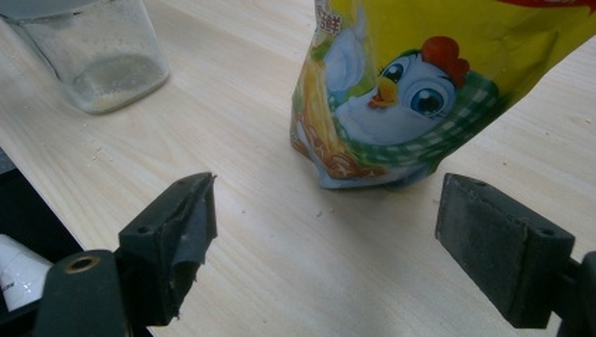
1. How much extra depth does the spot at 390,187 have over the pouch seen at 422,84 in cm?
6.5 cm.
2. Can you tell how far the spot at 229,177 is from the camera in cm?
17.4 cm.
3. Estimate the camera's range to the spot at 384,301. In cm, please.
13.1 cm.
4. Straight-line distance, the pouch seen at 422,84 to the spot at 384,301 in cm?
9.0 cm.
